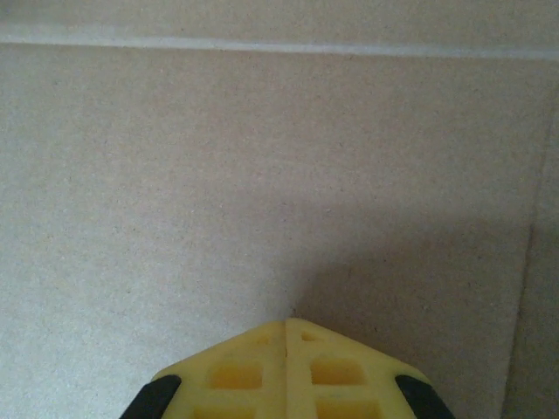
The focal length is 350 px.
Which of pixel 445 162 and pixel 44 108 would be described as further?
pixel 44 108

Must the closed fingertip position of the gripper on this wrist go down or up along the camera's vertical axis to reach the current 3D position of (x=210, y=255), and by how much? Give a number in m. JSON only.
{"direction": "up", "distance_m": 0.021}

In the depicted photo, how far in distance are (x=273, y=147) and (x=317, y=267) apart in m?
0.039

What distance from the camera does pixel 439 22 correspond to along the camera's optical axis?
0.321 feet

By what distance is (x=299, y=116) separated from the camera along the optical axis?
10.6cm

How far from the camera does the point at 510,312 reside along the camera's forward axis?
0.082 metres

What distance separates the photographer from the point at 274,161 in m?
0.106

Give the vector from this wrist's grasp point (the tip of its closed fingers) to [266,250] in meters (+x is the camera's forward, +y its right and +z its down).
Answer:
(0.009, -0.006, -0.023)

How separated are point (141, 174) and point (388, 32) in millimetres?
92

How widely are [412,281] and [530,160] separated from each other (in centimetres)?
4.2

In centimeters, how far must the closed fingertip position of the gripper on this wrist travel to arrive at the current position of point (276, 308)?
0.9

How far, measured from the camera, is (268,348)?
0.074 m

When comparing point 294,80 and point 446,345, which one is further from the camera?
point 294,80

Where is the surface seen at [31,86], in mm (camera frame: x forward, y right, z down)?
(145, -105, -54)

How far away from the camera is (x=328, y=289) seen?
9.5cm

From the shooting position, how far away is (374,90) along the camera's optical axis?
0.100 meters

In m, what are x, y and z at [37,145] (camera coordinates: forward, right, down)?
(0.138, -0.098, -0.027)

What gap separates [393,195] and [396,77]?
0.035 meters

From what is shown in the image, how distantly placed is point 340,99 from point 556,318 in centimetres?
7.8

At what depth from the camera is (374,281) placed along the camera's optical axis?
0.092 meters

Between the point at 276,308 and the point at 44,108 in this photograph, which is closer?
the point at 276,308

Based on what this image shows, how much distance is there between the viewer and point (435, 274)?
0.088 metres

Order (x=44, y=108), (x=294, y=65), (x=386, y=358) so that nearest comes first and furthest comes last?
(x=386, y=358), (x=294, y=65), (x=44, y=108)

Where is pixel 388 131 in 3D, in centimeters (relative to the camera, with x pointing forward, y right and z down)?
(9.7, 3.1, -2.3)

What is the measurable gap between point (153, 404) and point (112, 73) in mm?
123

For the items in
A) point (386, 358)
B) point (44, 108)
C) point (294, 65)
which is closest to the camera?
point (386, 358)

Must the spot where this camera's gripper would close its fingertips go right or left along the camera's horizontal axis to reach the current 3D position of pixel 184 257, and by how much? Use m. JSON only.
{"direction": "left", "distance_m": 0.032}
